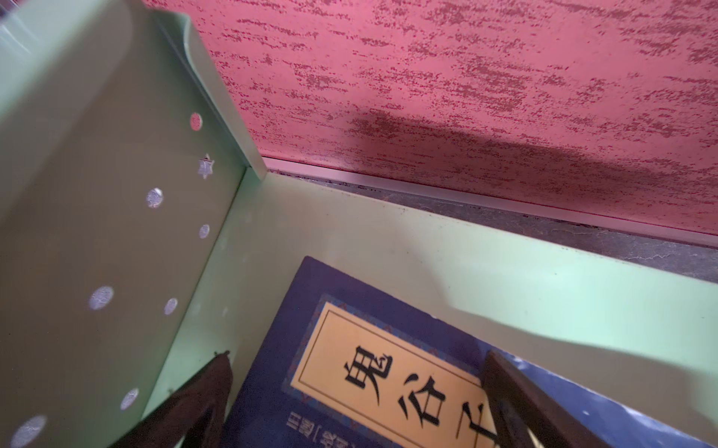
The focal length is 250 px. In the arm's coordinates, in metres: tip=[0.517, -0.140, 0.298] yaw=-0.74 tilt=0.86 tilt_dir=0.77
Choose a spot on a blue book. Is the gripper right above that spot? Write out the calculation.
Blue book: at (365, 374)
Spot straight below the gripper: (355, 363)
Error right in the image ≈ 0.004 m
Error up in the image ≈ -0.003 m
Image right, in the arm's axes = (cos(yaw), sin(yaw)) = (cos(-0.74), sin(-0.74)) = (0.738, -0.674)
Image up, in the arm's axes = (-sin(yaw), cos(yaw)) = (0.674, 0.738)
Move = error right · image right + error up · image up = 0.004 · (0.738, -0.674) + (-0.003) · (0.674, 0.738) = (0.001, -0.005) m
New position = tip + move = (0.517, -0.140) + (0.001, -0.005) = (0.518, -0.145) m
Length of the move = √(0.001² + (-0.005)²) = 0.005 m
Lined up (within 0.02 m)? 0.005 < 0.02, so yes
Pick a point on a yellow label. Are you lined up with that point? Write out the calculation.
Yellow label: at (400, 391)
Spot straight below the gripper: (355, 363)
Error right in the image ≈ 0.017 m
Error up in the image ≈ -0.009 m
Image right, in the arm's axes = (cos(yaw), sin(yaw)) = (cos(-0.74), sin(-0.74)) = (0.738, -0.674)
Image up, in the arm's axes = (-sin(yaw), cos(yaw)) = (0.674, 0.738)
Move = error right · image right + error up · image up = 0.017 · (0.738, -0.674) + (-0.009) · (0.674, 0.738) = (0.006, -0.018) m
New position = tip + move = (0.517, -0.140) + (0.006, -0.018) = (0.523, -0.158) m
Length of the move = √(0.006² + (-0.018)²) = 0.019 m
Lined up (within 0.02 m)? 0.019 < 0.02, so yes
